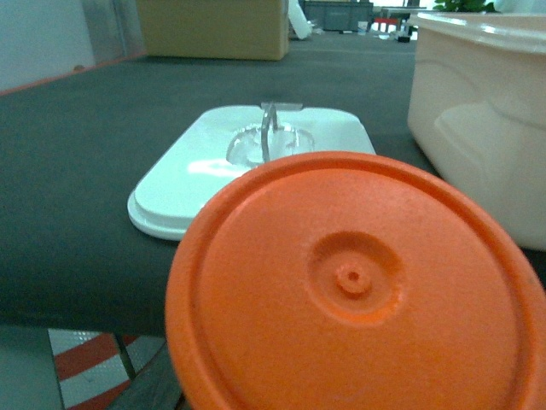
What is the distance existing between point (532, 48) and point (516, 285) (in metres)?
0.180

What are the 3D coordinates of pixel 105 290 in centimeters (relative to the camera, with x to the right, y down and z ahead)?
(-12.4, 5.5, 24.5)

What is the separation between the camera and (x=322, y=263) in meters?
0.077

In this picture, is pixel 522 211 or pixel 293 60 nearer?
pixel 522 211

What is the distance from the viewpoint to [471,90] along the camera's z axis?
264 mm

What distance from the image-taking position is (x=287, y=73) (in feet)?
2.992

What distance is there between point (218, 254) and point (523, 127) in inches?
8.89

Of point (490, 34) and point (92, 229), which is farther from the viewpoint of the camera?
point (92, 229)

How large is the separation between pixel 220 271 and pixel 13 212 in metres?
0.322

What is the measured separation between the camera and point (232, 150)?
15.82 inches

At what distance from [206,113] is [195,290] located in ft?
1.597

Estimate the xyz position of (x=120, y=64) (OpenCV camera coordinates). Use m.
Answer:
(-0.476, -0.450, 1.028)

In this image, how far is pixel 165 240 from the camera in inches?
10.84

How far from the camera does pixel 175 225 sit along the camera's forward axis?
27.9cm

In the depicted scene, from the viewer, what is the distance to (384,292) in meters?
0.074

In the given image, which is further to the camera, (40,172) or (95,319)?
(40,172)

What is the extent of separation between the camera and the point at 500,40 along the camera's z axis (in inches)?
7.90
